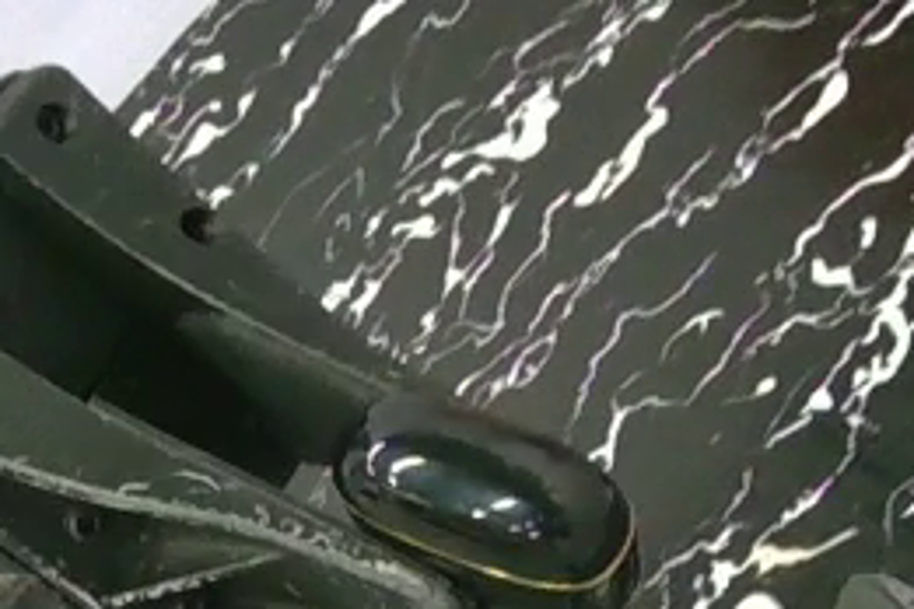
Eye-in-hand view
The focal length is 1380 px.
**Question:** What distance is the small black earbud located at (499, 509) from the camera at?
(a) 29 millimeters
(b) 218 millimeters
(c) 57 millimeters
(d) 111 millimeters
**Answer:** (b)

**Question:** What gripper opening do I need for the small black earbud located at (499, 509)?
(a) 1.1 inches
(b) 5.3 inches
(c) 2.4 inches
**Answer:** (a)

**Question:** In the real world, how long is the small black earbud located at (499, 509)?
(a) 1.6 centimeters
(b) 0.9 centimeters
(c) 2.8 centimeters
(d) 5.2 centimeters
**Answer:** (d)

